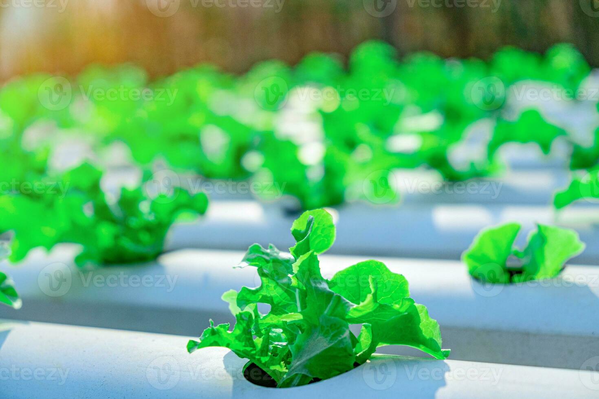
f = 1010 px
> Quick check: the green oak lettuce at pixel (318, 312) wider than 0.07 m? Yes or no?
Yes.
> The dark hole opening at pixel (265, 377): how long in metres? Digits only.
0.051
